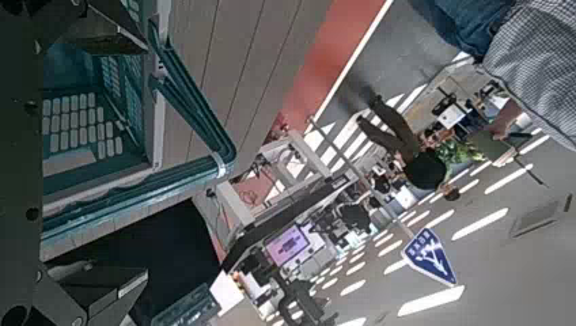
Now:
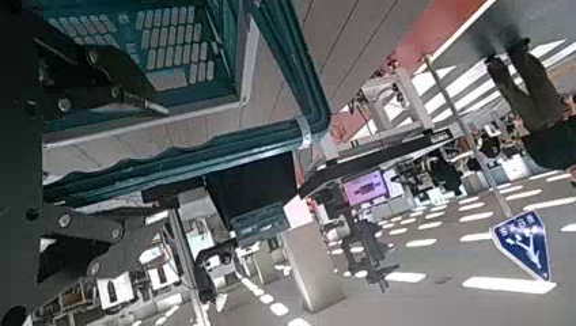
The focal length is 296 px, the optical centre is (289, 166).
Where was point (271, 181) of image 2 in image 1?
[190, 263]
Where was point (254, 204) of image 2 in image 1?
[176, 294]
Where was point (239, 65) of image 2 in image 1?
[149, 135]
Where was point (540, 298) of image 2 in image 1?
[457, 303]
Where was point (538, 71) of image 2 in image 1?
[396, 117]
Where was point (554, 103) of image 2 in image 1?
[414, 140]
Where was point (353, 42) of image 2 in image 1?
[245, 110]
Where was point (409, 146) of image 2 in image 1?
[316, 195]
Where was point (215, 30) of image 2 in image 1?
[117, 110]
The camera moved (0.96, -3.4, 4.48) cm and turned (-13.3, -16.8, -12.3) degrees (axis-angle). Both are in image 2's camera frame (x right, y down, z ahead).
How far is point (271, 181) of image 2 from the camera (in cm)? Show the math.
In image 1: (190, 263)
Lens distortion: small
Without the rotation = (190, 263) rotated by (13.3, 16.8, 12.3) degrees = (273, 176)
Shift in y = 176 - 181 = -5 px, too small to triangulate
Depth by eye ~ 250.8 cm
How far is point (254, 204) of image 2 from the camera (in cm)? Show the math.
In image 1: (176, 294)
Lens distortion: small
Without the rotation = (176, 294) rotated by (13.3, 16.8, 12.3) degrees = (257, 198)
Shift in y = 198 - 204 = -6 px, too small to triangulate
Depth by eye ~ 251.5 cm
